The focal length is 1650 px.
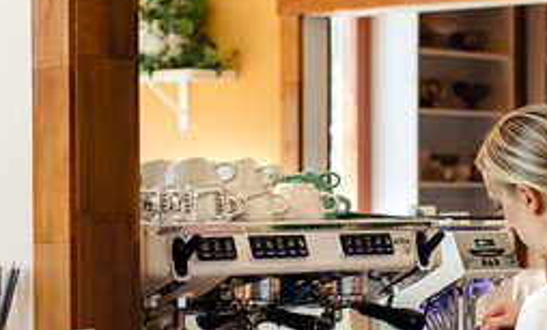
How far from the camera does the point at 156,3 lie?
7.07 meters

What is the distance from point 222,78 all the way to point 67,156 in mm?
3980

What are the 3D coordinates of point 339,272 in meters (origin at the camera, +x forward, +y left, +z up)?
(3.52, -0.14, -0.23)

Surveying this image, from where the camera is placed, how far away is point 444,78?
26.0 feet

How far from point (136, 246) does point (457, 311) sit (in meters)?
1.05

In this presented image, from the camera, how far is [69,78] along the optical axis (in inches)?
123

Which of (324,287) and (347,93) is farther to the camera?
(347,93)

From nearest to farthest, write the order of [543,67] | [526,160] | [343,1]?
[526,160]
[343,1]
[543,67]

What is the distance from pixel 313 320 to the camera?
3.58 metres

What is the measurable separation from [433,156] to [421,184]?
0.31m

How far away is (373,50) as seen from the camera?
24.2 feet

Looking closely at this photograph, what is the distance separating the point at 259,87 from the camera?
7014mm

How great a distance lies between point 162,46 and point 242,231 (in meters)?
3.88

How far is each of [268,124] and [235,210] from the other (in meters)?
3.48

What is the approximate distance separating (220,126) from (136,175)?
3916 mm

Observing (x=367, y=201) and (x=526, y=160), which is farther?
(x=367, y=201)

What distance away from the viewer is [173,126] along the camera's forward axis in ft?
24.2

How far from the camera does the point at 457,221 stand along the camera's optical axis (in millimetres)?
4309

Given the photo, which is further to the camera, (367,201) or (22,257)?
(367,201)

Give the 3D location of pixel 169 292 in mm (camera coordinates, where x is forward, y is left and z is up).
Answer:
(3287, 208, -253)

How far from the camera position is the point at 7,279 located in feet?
10.6

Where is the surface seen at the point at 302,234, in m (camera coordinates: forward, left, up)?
(3.39, -0.06, -0.14)

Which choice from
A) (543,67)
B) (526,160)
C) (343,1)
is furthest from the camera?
(543,67)
